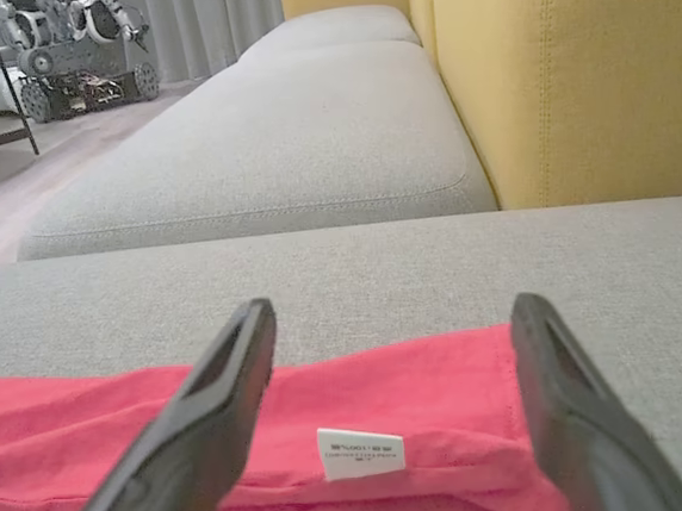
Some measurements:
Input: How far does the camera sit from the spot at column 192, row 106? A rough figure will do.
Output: About 1057 millimeters
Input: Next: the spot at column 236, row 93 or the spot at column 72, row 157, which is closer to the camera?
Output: The spot at column 236, row 93
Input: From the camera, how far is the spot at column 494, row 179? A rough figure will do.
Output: About 694 millimeters
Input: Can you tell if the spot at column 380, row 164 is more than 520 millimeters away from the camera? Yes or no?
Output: Yes
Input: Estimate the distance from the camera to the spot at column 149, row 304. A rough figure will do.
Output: About 379 millimeters
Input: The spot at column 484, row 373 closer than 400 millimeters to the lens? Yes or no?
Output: Yes
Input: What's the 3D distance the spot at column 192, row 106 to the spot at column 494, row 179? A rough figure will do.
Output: About 596 millimeters
